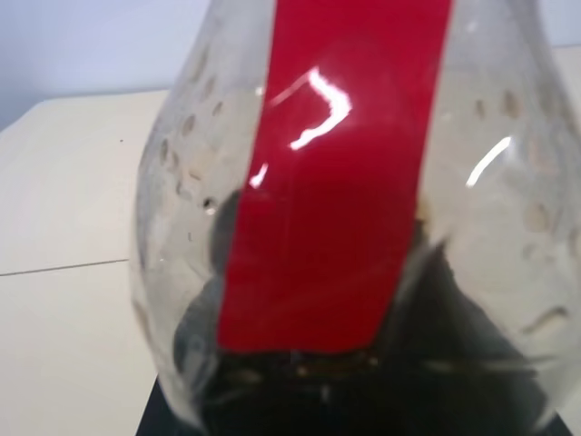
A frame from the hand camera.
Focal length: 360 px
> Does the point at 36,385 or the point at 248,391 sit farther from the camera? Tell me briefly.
Farther: the point at 36,385
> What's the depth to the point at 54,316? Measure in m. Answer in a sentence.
I'd estimate 0.236 metres.
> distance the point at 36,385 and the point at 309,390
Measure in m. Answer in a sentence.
My estimate is 0.199 metres.
